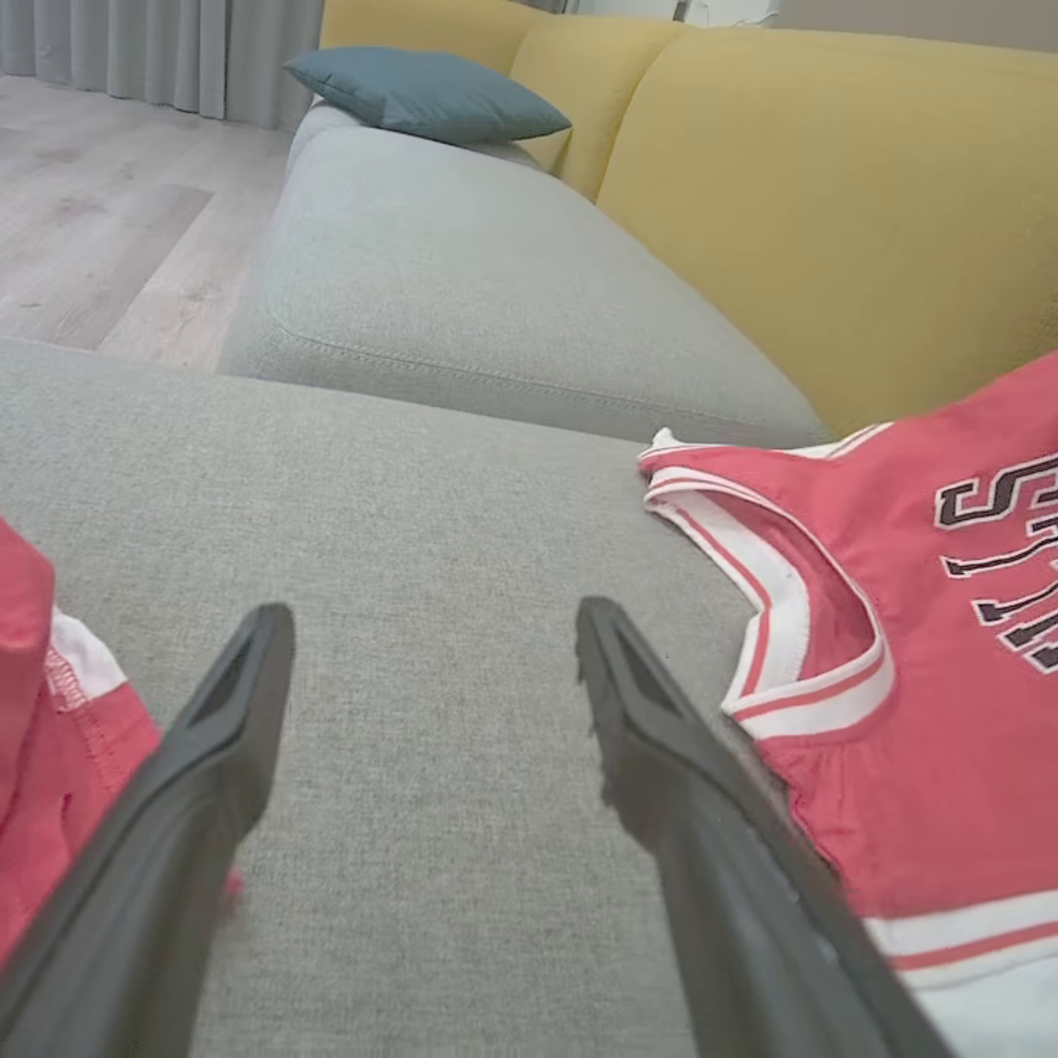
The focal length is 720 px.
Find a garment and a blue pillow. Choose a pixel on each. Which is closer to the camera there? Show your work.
Garment: pixel (1035, 707), depth: about 24.5 cm
Blue pillow: pixel (423, 91), depth: about 144.1 cm
Depths: 24.5 < 144.1
Closer: garment
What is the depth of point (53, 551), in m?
0.240
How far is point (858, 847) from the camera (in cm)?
19.9
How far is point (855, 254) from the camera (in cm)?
72.5
